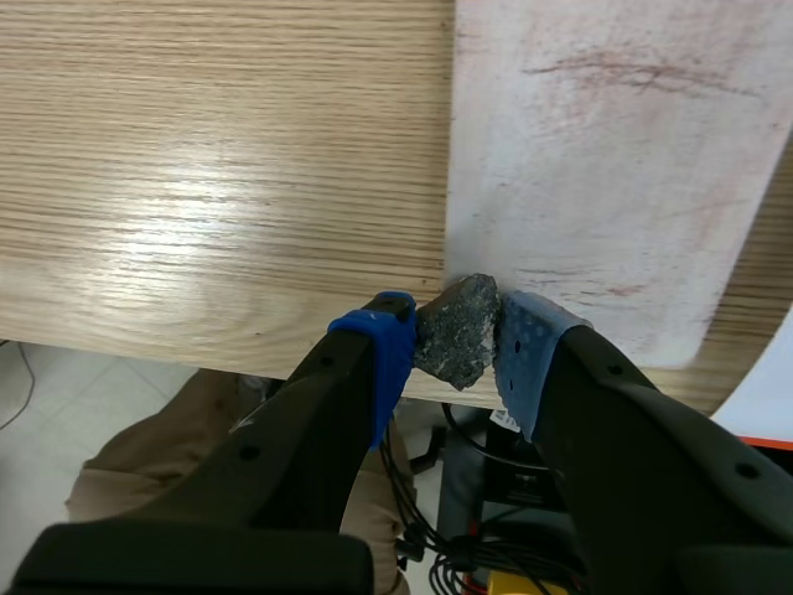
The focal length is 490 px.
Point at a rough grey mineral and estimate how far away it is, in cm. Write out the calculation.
Position in the image: (455, 336)
Edges: (416, 326), (493, 334)
Span in the image = sqrt((493 - 416)^2 + (334 - 326)^2) = 77 px
Actual span: about 2.2 cm
Depth = focal length * actual span / span in the image = 490 * 2.2 / 77 = 14.0 cm
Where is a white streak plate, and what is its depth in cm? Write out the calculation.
Position in the image: (595, 174)
Edges: (449, 184), (768, 184)
Span in the image = 768 - 449 = 319 px
Actual span: about 6.5 cm
Depth = focal length * actual span / span in the image = 490 * 6.5 / 319 = 10.0 cm
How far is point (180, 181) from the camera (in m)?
0.132
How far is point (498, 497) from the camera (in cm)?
40.3
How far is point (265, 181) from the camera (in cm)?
12.8
